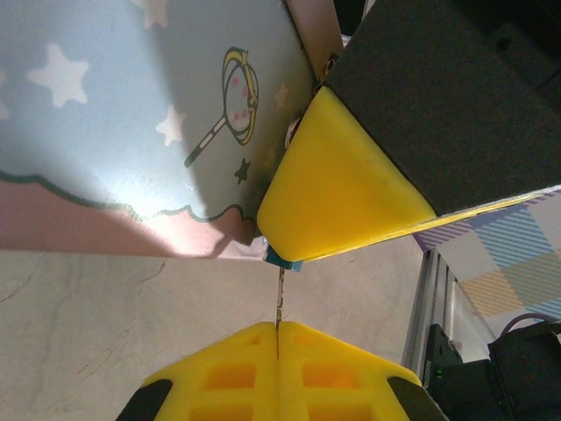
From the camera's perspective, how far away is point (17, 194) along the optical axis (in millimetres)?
44

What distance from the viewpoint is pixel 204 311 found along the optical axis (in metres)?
0.229

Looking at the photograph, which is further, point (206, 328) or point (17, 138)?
point (206, 328)

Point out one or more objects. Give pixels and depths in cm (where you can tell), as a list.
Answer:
- tiny blue padlock (277,260)
- thin metal key (280,294)
- cartoon tin (132,132): 5.2 cm

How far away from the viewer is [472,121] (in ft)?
0.199

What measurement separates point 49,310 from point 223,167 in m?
0.147

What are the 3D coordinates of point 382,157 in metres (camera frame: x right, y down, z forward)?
(0.020, -0.010, 0.065)

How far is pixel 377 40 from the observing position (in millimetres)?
63

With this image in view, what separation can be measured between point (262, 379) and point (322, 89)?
5.6 cm

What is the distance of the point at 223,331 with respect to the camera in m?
0.232

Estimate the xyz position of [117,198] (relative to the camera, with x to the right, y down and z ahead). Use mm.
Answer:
(-25, -2, 55)

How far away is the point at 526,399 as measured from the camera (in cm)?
31.2

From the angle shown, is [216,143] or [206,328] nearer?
[216,143]

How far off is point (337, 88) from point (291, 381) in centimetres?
5.6

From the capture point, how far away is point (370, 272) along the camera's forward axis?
423mm

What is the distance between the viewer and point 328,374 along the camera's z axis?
7.2cm

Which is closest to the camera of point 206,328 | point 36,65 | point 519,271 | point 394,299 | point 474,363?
point 36,65

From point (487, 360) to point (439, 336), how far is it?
89mm
